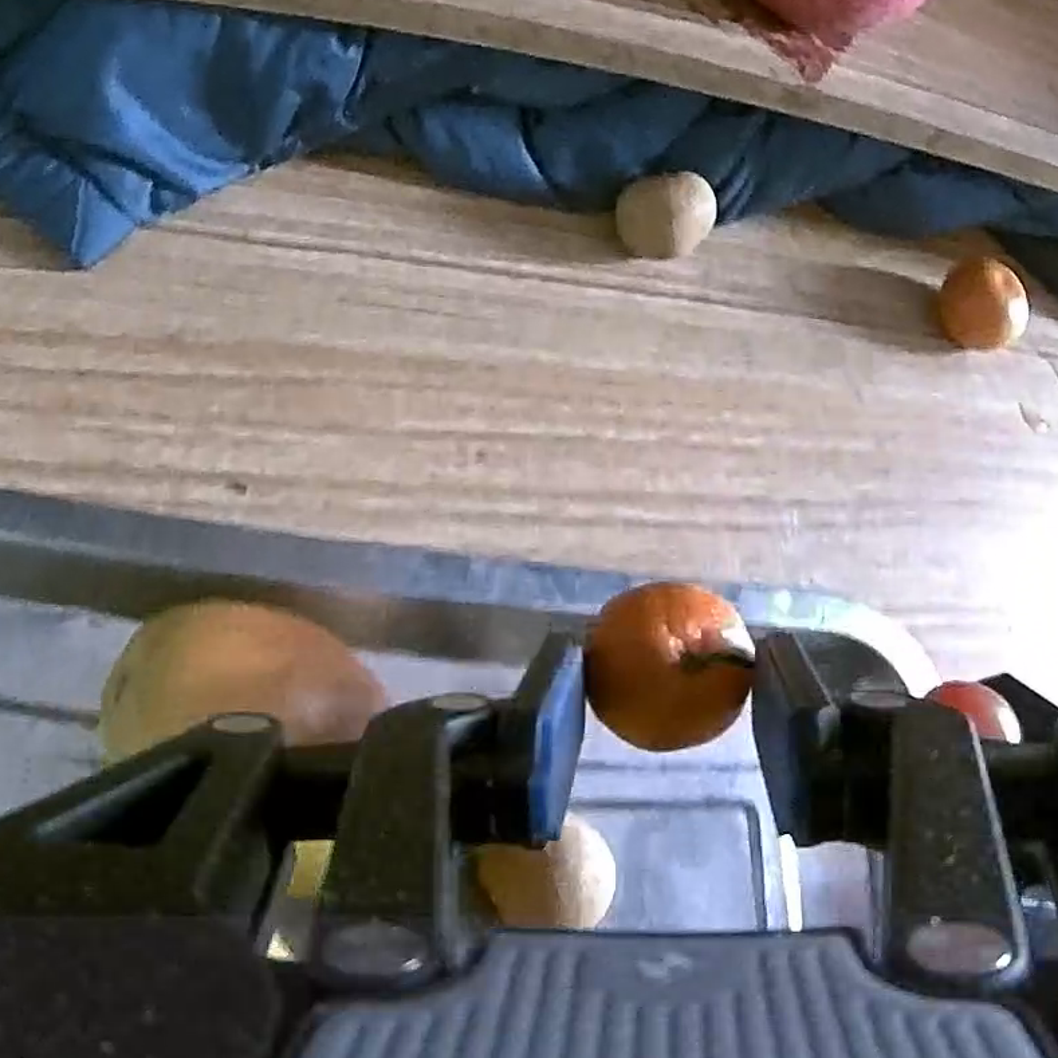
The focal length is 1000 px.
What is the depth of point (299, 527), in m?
0.220
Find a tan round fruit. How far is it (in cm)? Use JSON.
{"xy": [200, 660], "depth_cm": 14.9}
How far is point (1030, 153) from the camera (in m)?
0.299
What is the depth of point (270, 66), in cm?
22.7
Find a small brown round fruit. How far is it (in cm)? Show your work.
Pixel: (669, 653)
Edges: (669, 582), (669, 751)
Apparent span = 751 − 582 = 169 px
True span ≈ 2.5 cm
Depth = focal length × true span / apparent span = 1000 × 2.5 / 169 = 14.8 cm
